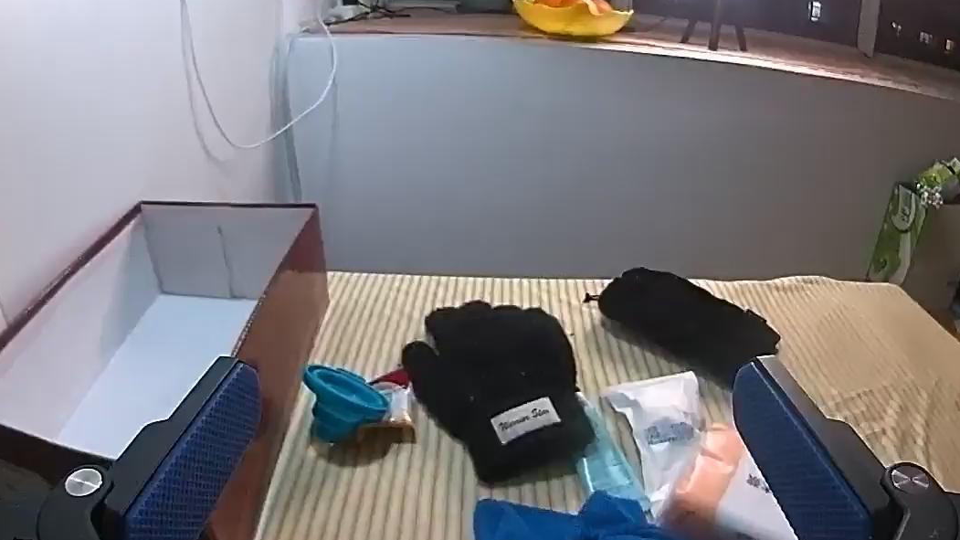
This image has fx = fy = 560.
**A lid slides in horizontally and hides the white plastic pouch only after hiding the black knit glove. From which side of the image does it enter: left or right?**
Left

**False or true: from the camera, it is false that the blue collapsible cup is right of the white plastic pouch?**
True

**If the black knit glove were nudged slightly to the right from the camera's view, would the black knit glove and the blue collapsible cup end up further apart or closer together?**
Further apart

